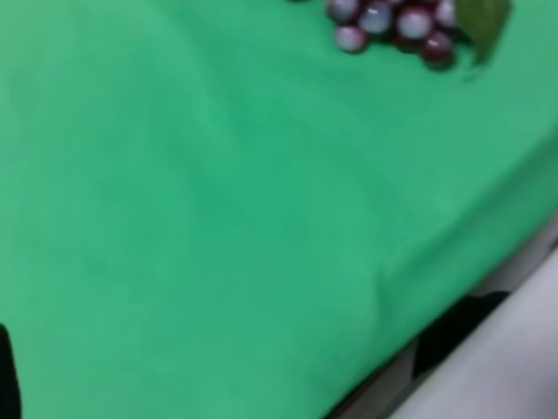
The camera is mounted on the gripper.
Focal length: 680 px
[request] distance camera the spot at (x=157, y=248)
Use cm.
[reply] Somewhere near 34.5 centimetres.
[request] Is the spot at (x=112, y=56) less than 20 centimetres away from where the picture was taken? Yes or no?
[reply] No
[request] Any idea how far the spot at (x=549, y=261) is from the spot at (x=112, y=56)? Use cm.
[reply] I get 39.3 centimetres.
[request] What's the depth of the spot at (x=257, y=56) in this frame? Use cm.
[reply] Approximately 37.8 centimetres.
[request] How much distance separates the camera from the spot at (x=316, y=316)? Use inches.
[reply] 13.6 inches.
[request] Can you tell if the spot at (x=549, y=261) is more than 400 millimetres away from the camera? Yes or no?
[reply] Yes
